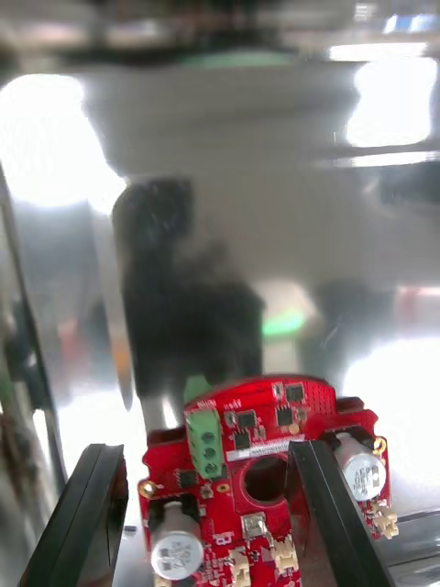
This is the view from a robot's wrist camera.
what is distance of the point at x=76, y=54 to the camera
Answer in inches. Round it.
4

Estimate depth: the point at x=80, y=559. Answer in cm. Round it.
7

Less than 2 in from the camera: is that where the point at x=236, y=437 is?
No

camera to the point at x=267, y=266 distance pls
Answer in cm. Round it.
12

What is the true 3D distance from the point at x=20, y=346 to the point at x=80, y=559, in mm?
66

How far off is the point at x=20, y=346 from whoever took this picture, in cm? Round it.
11

